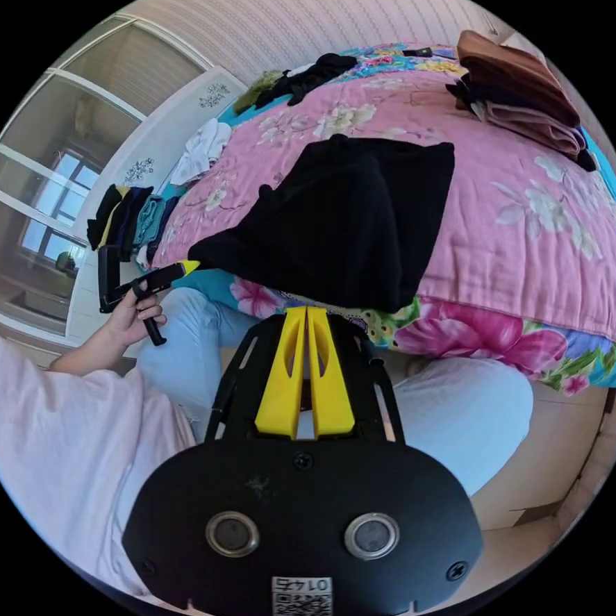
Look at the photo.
Input: The spot at pixel (427,289) is how far from the camera? A rough figure will do. Don't use digits.
Output: twenty-one centimetres
Input: The spot at pixel (258,403) is how far from the camera? A rough figure will do. Don't use digits.
Output: six centimetres
Input: The spot at pixel (400,156) is how far from the camera? A rough figure will do. Don't use digits.
Output: twenty-three centimetres
